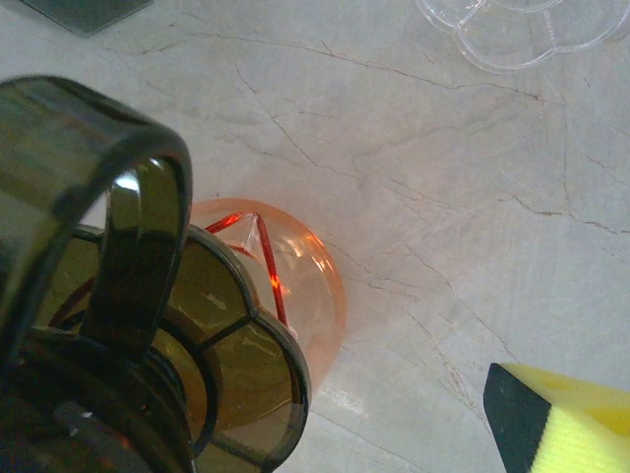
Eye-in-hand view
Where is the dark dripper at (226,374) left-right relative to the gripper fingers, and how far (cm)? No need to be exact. My estimate is 2 centimeters left.
